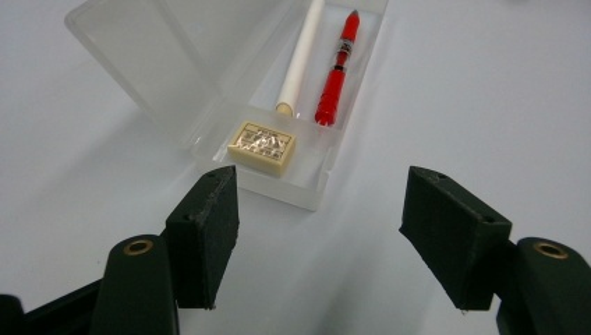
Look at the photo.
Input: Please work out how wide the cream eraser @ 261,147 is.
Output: Roughly 3.4 centimetres.
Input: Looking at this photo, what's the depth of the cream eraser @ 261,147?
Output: Roughly 16.7 centimetres.
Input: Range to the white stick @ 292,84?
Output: Roughly 20.0 centimetres.
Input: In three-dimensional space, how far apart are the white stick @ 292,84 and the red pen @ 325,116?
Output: Roughly 3.7 centimetres.
